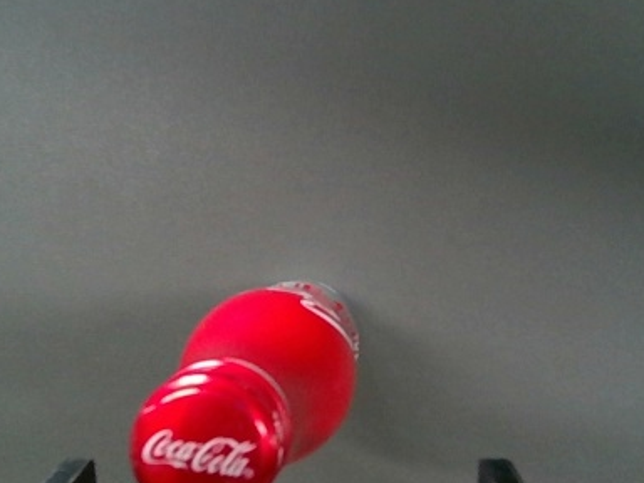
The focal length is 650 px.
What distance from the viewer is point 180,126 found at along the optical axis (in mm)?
301

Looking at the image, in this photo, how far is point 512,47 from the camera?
29.8cm

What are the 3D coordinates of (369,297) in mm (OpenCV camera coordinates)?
(22, 26, 296)

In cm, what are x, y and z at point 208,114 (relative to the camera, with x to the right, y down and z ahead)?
(-5.3, -5.9, 30.1)

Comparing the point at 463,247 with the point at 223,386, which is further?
the point at 463,247

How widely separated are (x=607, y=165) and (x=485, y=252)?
0.069 m

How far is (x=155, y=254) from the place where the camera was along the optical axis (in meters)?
0.299

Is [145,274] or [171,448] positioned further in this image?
[145,274]

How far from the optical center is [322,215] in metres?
0.298

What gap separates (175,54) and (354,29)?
0.277ft

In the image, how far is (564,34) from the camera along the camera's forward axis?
29.7 centimetres

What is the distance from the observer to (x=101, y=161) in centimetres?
30.1

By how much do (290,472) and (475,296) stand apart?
4.59 inches

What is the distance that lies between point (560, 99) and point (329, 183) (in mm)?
113

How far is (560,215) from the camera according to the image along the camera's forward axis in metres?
0.294

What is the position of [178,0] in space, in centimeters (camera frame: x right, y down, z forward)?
(-6.7, -11.3, 30.3)

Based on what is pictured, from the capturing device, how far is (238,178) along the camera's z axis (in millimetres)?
299

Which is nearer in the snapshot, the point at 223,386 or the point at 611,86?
the point at 223,386

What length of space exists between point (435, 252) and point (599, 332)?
0.272 feet

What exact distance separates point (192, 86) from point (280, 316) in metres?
0.166

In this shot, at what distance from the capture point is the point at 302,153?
0.299 meters
